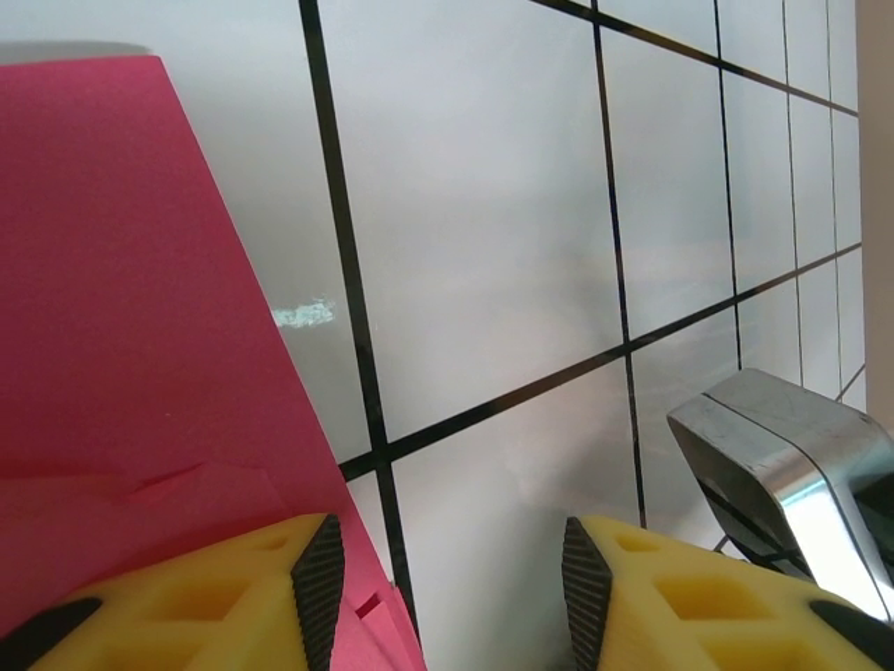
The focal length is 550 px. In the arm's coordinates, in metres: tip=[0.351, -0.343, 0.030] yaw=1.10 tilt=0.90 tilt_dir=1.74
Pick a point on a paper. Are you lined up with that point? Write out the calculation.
Paper: pixel (147, 371)
Where the gripper would land if it went straight down: (377, 515)
Offset right in the picture ≈ -0.043 m
Offset up in the picture ≈ 0.030 m
Picture right, in the arm's axes = (cos(yaw), sin(yaw)) = (cos(1.10), sin(1.10)) = (0.454, 0.891)
Picture up, in the arm's axes = (-sin(yaw), cos(yaw)) = (-0.891, 0.454)
Move = offset right × picture right + offset up × picture up = -0.043 × (0.454, 0.891) + 0.030 × (-0.891, 0.454) = (-0.046, -0.025) m
Goal = tip + move = (0.351, -0.343) + (-0.046, -0.025) = (0.305, -0.368) m
Length of the move = √((-0.046)² + (-0.025)²) = 0.052 m
Lined up (within 0.02 m)? 0.052 ≥ 0.02, so no
